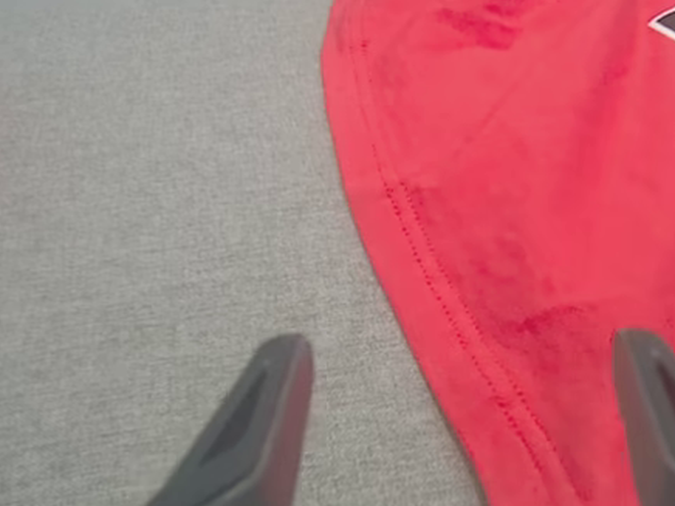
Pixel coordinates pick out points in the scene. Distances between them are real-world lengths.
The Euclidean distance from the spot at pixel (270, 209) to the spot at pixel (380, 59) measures 8 centimeters.
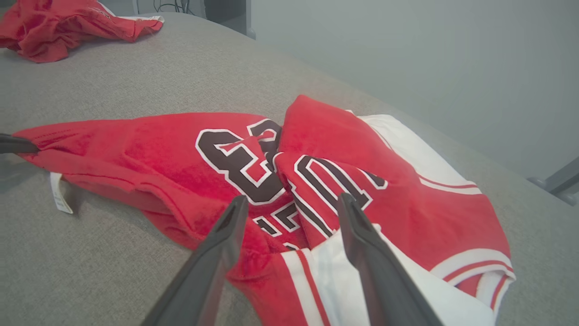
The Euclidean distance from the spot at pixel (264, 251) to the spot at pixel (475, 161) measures 31 centimeters.
